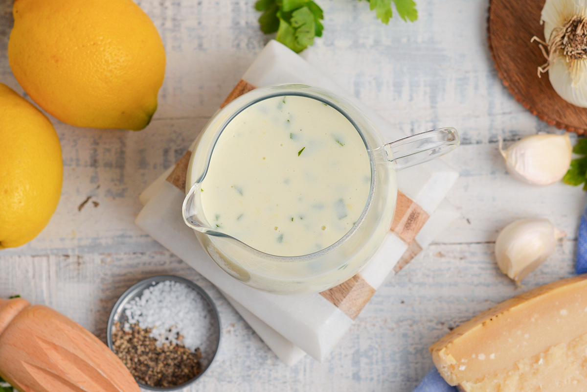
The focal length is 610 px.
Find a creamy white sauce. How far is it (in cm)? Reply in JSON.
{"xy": [286, 176], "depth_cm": 25.9}
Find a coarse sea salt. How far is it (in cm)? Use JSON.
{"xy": [172, 314], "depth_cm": 36.2}
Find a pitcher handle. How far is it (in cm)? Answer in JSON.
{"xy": [421, 147], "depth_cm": 25.8}
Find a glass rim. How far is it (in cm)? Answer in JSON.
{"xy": [303, 93], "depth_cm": 26.6}
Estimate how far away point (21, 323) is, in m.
0.328
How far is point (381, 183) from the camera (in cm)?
26.2
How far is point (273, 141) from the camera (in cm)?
26.3
